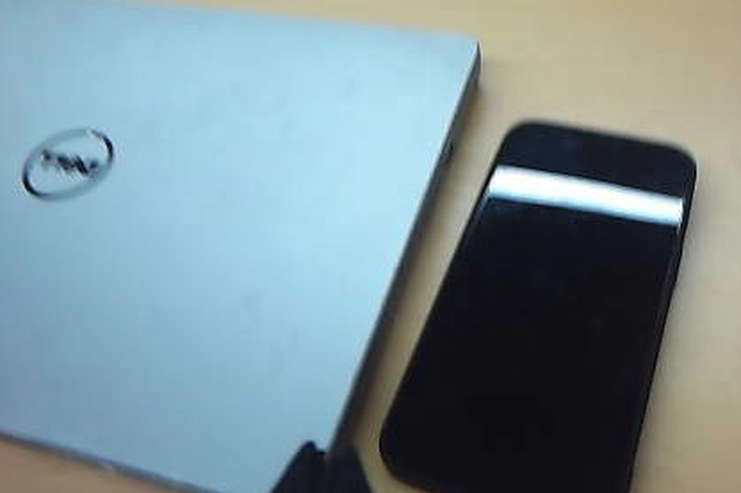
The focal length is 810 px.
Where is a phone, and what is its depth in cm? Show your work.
Pixel: (513, 420)
Opposite edges: (442, 286), (655, 355)
Apparent size = sqrt((655 - 442)^2 + (355 - 286)^2) = 224 px
Physical size: about 7.8 cm
Distance = focal length * physical size / apparent size = 810 * 7.8 / 224 = 28.2 cm
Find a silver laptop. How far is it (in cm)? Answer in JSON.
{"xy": [134, 273], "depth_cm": 31.4}
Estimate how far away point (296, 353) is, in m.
0.282
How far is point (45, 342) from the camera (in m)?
0.298
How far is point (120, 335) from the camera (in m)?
0.296
